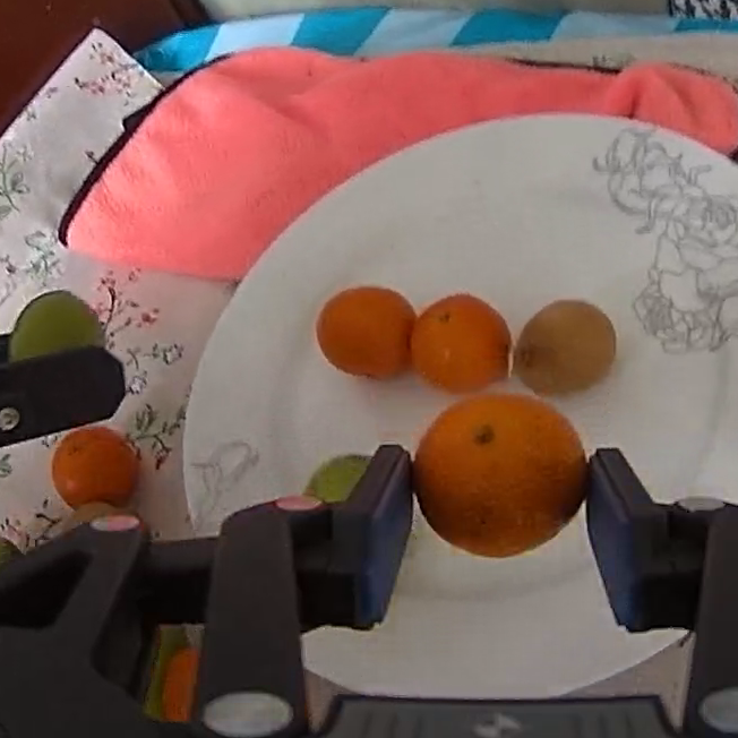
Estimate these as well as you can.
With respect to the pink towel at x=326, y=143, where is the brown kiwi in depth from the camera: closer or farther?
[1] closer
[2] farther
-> 1
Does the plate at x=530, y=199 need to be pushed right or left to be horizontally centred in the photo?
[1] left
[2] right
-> 1
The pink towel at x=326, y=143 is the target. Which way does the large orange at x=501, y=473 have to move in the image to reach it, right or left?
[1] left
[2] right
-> 1
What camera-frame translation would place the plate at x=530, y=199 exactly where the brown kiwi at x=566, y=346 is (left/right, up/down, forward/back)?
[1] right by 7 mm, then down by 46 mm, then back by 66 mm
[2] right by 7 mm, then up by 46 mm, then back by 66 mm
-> 1
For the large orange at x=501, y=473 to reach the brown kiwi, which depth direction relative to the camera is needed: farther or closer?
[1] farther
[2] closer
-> 1
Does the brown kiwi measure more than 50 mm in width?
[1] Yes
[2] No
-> 2
